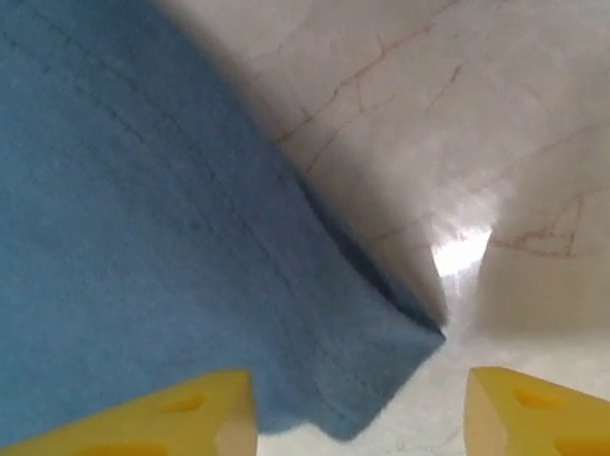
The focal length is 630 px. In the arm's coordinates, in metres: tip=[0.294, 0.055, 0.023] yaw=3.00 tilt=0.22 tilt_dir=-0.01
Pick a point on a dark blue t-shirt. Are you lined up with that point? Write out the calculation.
Dark blue t-shirt: at (52, 178)
Spot straight below the gripper: (372, 348)
Gap right in the picture ~ -0.051 m
Gap up in the picture ~ 0.027 m
Picture right, in the arm's axes = (cos(yaw), sin(yaw)) = (cos(3.00), sin(3.00)) = (-0.990, 0.141)
Picture up, in the arm's axes = (-sin(yaw), cos(yaw)) = (-0.141, -0.990)
Move = gap right * picture right + gap up * picture up = -0.051 * (-0.990, 0.141) + 0.027 * (-0.141, -0.990) = (0.047, -0.034) m
Goal = tip + move = (0.294, 0.055) + (0.047, -0.034) = (0.341, 0.021) m
Distance to move = sqrt(0.047**2 + (-0.034)**2) = 0.058 m
Lined up (within 0.02 m)? 0.058 >= 0.02, so no
